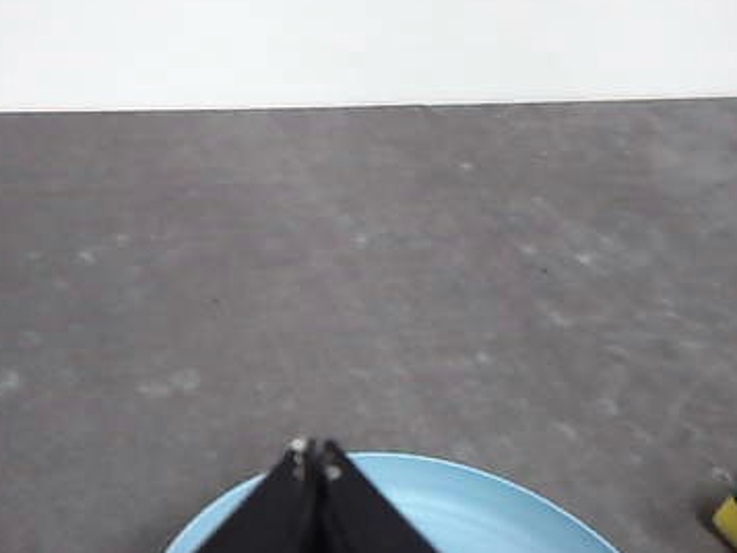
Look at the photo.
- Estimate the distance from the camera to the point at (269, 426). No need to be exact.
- 45 centimeters
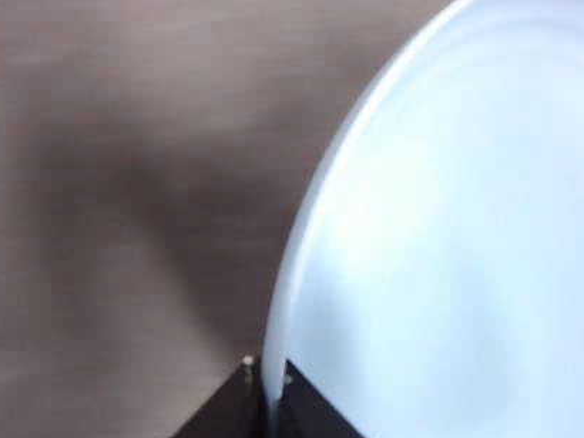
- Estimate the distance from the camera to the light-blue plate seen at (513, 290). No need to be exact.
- 18 centimeters
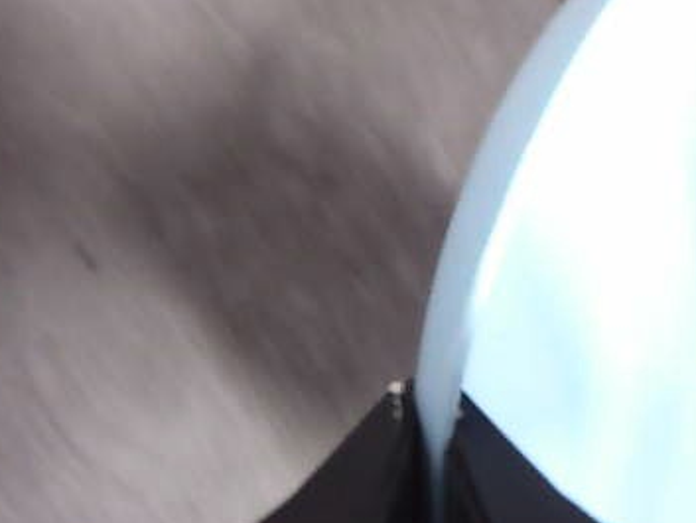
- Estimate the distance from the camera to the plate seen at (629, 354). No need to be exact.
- 16 centimeters
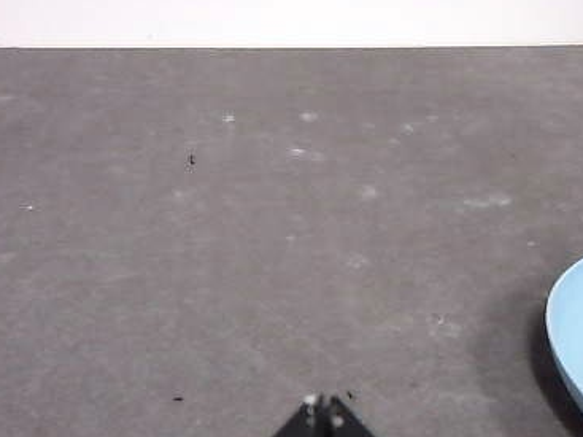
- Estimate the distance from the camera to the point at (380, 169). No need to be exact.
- 50 centimeters
